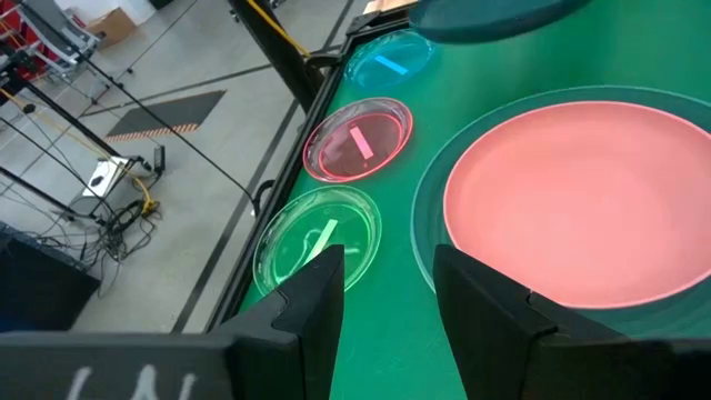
| the small pink plate at (x=579, y=189) L/R | right |
